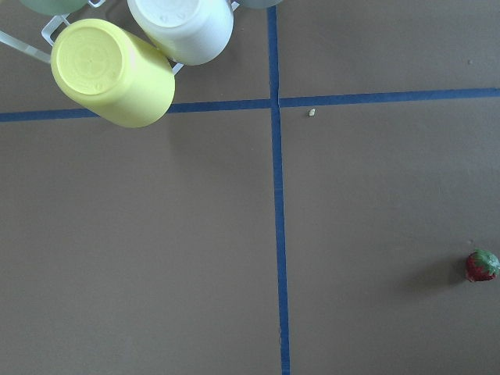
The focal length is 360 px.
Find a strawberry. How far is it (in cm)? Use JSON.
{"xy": [483, 265], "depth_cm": 36.8}
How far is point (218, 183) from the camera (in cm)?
39.8
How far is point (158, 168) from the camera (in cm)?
39.9
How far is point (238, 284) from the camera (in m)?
0.406
